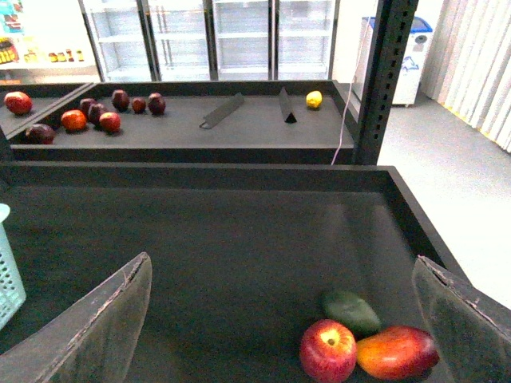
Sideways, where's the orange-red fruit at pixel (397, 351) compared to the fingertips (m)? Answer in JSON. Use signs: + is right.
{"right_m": 0.187}
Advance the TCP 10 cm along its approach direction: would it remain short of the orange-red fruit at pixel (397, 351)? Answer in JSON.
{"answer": true}
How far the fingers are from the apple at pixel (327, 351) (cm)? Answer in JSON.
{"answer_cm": 38.5}
